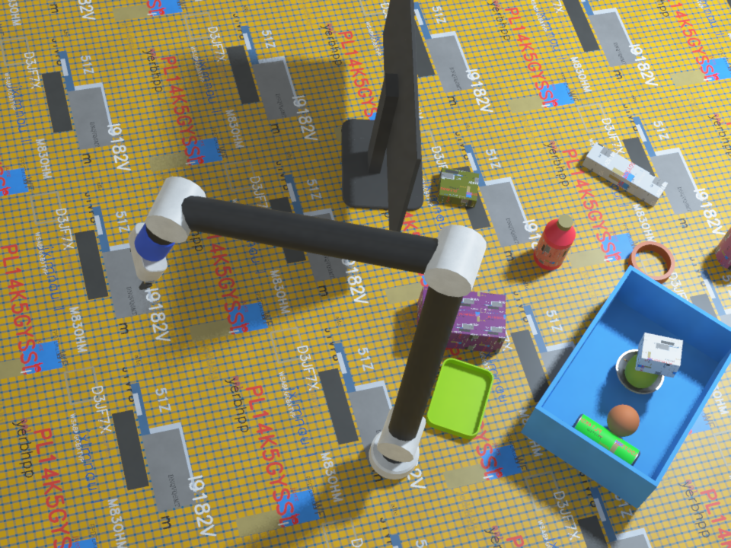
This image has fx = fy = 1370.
The box located at x=458, y=187 sits 9 feet from the camera.
From the lens, the ball located at x=623, y=420 is about 8 feet away.
From the look of it, the monitor located at x=394, y=134 is 9 feet from the camera.
Relative to the camera, pixel x=180, y=218 sits at a depth of 7 feet.
The range from the camera to pixel x=716, y=255 is 9 feet.
Measured point to point, the box located at x=458, y=187 and the ball located at x=623, y=420 are 2 feet apart.
